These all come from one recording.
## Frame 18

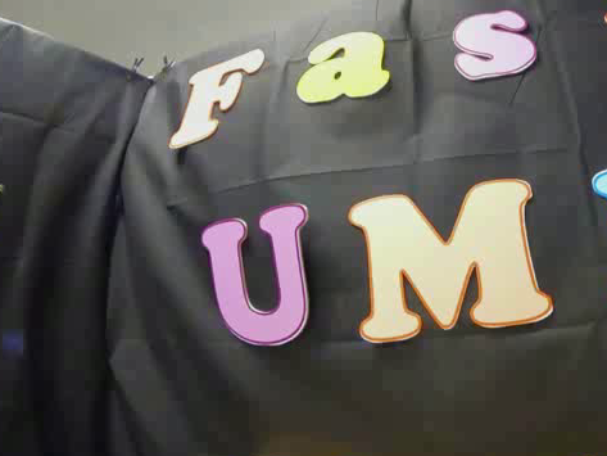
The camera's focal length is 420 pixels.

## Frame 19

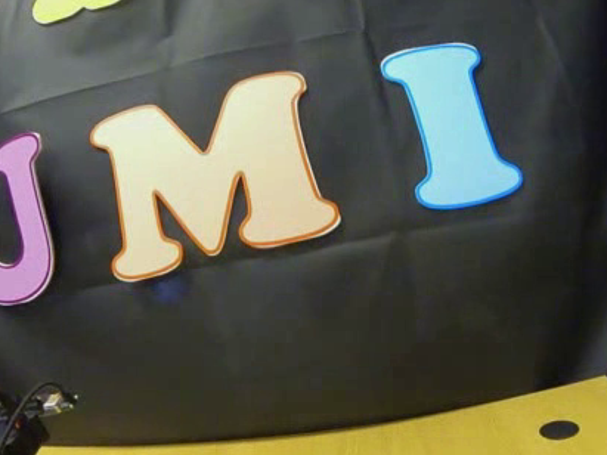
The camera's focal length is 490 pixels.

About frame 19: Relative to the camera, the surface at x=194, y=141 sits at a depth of 748 millimeters.
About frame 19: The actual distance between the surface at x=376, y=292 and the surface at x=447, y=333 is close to 132 millimeters.
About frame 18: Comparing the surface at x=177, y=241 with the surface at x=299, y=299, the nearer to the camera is the surface at x=299, y=299.
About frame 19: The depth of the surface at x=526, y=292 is 671 millimeters.
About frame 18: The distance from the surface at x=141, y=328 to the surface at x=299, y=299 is 546 millimeters.
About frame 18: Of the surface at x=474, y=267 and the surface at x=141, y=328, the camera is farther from the surface at x=141, y=328.
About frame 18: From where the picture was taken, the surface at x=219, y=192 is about 1035 millimeters away.
